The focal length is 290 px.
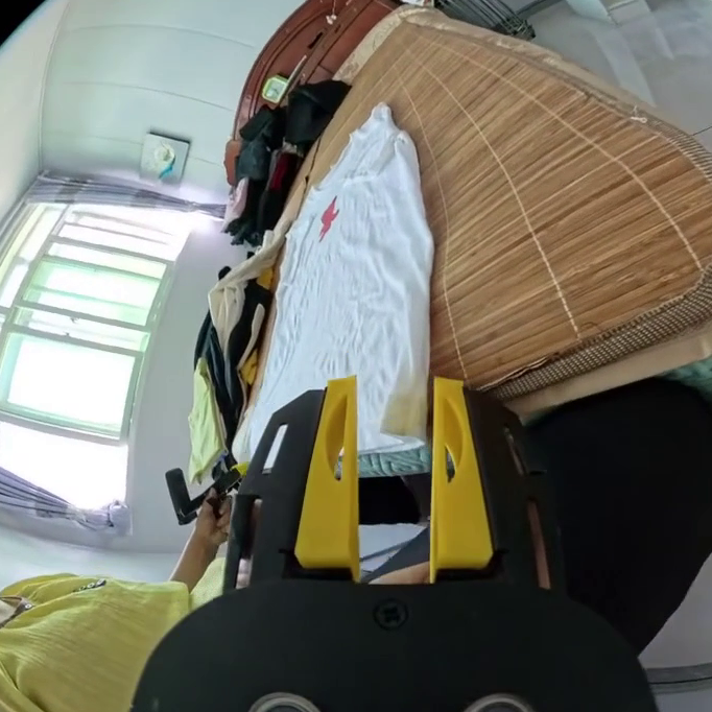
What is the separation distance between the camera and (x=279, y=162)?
4.691 feet

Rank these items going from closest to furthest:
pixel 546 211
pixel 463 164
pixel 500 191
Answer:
pixel 546 211 → pixel 500 191 → pixel 463 164

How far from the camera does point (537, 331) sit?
0.401 feet

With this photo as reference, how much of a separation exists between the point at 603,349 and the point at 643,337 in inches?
0.73

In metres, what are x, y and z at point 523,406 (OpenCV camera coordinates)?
(0.084, 0.024, 0.129)

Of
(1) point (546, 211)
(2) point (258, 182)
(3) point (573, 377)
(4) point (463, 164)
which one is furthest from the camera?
(2) point (258, 182)

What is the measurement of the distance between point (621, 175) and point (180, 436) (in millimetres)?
2264

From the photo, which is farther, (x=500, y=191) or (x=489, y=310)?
(x=500, y=191)

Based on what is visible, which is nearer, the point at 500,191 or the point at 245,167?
the point at 500,191

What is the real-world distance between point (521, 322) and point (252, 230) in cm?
157.6

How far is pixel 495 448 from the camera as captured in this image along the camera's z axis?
7.6 centimetres

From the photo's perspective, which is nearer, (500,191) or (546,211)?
(546,211)

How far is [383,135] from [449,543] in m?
0.590

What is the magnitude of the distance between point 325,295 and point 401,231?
0.648 feet

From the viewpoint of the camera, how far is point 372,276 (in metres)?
0.307

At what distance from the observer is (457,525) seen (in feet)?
0.192

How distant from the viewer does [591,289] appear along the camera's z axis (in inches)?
3.99

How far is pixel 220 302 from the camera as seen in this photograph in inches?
36.39

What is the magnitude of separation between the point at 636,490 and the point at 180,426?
2.233m

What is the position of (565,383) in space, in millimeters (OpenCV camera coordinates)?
(96, 10, 111)

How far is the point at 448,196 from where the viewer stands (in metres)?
0.246

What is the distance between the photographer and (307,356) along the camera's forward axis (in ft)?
1.342

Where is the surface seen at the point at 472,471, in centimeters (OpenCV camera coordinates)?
(3.2, 3.1, 7.1)
